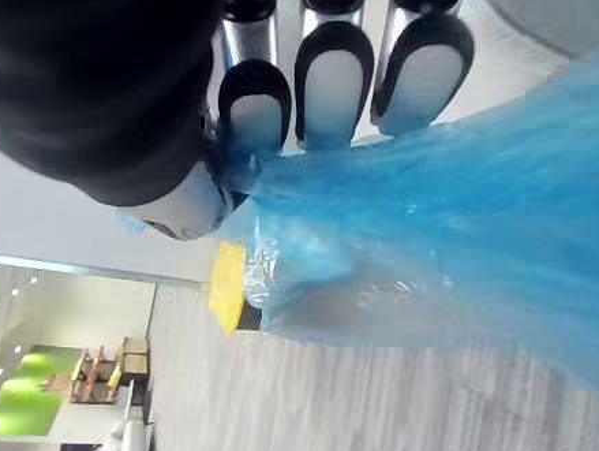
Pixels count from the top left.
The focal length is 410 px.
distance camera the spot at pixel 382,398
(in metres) 1.207
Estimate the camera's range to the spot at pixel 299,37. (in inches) 3.4
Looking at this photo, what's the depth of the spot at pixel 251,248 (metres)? 0.127
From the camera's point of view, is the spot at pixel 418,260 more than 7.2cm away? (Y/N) Y
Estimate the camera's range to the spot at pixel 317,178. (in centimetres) 10.1
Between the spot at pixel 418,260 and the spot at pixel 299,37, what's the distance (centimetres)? 5.3
